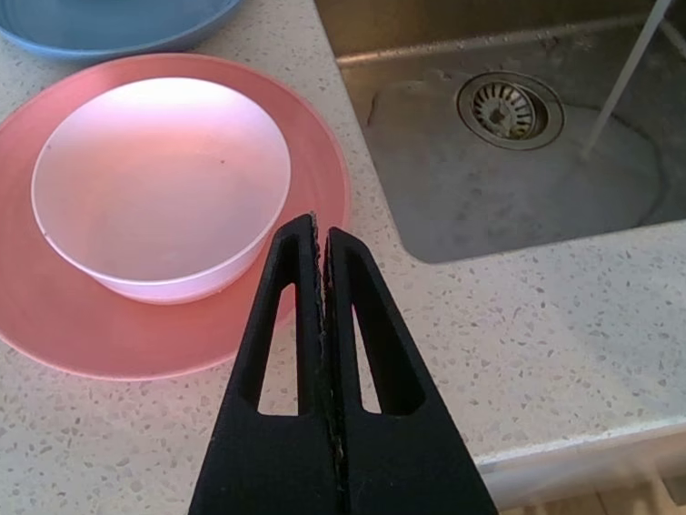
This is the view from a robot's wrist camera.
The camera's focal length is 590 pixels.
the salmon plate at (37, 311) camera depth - 11 in.
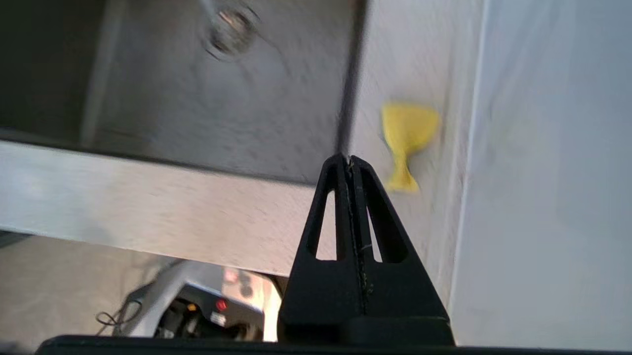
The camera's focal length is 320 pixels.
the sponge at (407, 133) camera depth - 14 in.
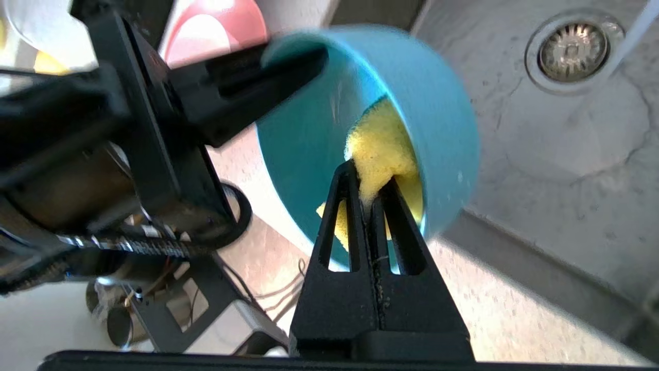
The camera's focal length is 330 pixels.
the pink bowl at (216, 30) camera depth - 17 in.
